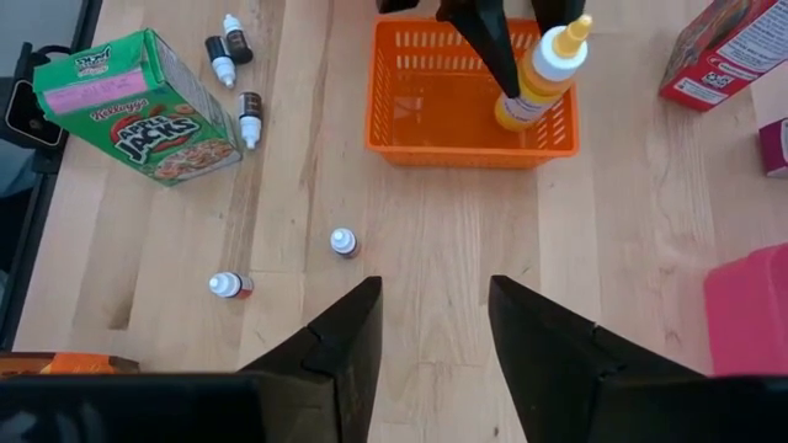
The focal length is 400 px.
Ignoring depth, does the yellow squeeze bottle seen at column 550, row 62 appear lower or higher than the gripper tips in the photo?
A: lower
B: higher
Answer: B
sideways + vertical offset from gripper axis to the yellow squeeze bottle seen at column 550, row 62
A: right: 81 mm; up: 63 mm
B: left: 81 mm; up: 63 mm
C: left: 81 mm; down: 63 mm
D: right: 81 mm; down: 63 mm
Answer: A
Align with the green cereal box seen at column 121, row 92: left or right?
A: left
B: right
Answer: A
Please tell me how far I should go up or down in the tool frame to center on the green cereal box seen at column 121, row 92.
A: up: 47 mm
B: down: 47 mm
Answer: A
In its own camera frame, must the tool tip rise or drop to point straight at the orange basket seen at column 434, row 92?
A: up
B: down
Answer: A
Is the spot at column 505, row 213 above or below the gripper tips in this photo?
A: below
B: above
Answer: B
